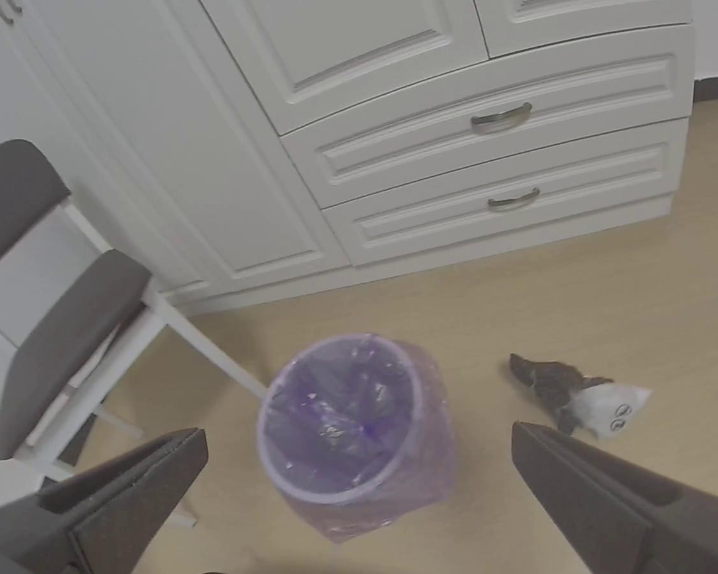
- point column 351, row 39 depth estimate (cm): 44
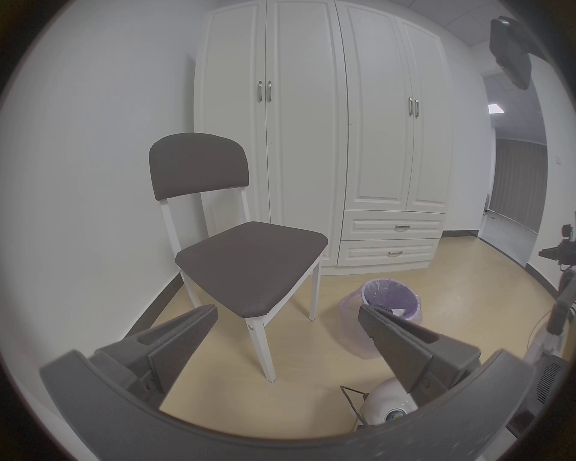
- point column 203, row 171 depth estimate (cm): 46
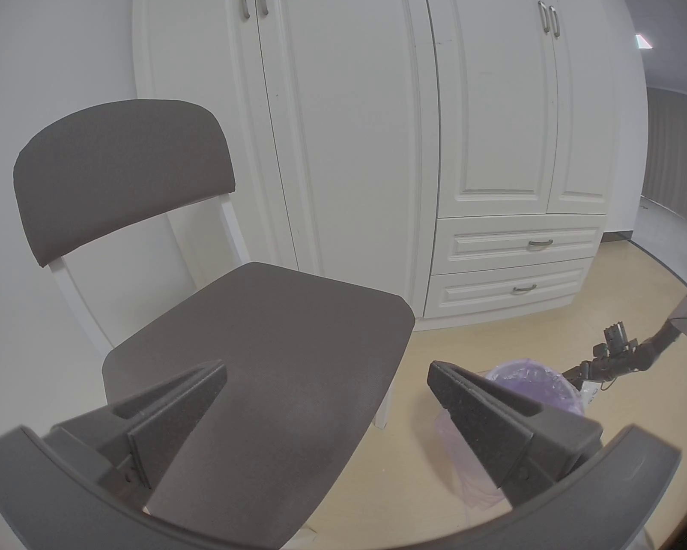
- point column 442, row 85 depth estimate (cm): 38
